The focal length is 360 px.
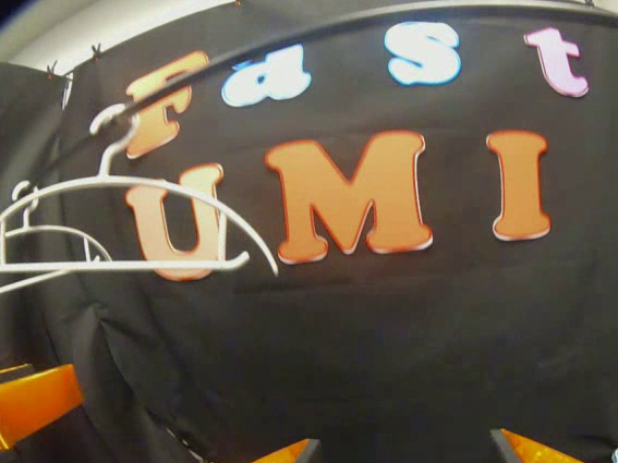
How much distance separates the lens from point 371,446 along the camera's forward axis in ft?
2.796

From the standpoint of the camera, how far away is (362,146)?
0.788m

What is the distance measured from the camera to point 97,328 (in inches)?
33.37

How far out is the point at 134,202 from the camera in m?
0.890

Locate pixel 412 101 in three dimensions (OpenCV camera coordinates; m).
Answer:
(0.223, -0.362, 0.766)

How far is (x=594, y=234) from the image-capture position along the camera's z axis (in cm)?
68.0

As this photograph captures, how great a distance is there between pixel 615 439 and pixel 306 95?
5.029ft

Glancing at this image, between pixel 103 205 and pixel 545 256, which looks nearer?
pixel 545 256

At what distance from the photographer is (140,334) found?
0.917 meters

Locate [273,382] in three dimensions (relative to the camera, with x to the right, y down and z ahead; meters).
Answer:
(-0.115, 0.453, 0.866)

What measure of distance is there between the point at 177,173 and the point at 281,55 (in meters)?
0.434

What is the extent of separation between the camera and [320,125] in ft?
2.637

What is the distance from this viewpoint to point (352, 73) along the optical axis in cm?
79.4

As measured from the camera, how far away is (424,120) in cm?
76.2

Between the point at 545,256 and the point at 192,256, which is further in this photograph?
the point at 192,256

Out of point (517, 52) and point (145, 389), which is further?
point (145, 389)

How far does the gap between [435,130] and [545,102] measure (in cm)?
33.2

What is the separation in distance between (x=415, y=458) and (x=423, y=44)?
136.4 centimetres

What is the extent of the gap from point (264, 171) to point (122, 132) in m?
0.466

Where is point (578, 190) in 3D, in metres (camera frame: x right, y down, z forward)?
(0.660, -0.156, 0.695)

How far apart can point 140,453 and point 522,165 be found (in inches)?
56.78
